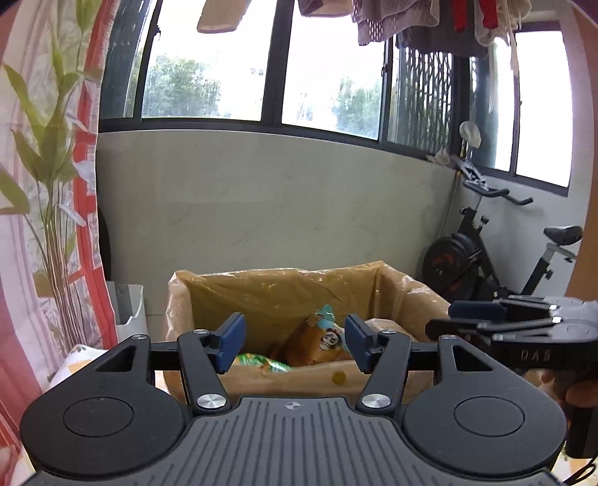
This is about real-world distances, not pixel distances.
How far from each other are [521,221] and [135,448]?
186.7cm

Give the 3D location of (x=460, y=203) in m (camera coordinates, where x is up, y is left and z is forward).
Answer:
(0.351, -1.171, 1.693)

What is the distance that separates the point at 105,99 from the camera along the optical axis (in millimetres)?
1088

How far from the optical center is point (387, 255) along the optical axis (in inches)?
69.23

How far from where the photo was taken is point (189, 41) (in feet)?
3.64

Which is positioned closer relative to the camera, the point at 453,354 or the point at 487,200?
the point at 453,354

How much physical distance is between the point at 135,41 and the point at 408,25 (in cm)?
140.2

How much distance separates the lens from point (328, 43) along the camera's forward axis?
4.379 feet

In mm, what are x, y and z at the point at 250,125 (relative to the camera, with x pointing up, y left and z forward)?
(674, 227, 1359)

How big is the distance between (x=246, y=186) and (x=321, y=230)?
1.598ft

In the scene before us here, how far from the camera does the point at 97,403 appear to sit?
1.94 inches

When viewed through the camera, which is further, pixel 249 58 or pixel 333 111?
pixel 333 111

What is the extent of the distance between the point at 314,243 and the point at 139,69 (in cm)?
141.3

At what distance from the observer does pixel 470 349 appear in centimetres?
7.9

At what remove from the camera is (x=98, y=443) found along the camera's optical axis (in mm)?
37

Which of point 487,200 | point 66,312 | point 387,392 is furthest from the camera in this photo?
point 487,200

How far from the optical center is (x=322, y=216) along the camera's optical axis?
1.53 metres

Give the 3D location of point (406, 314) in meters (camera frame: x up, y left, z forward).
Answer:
(-0.081, -0.149, 0.344)

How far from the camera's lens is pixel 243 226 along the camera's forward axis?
140.1 centimetres

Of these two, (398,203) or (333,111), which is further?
(398,203)

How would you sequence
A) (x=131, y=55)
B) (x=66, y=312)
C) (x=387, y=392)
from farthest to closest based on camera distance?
(x=131, y=55)
(x=66, y=312)
(x=387, y=392)

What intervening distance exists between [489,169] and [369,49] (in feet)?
3.81

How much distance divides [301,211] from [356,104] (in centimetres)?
78.7
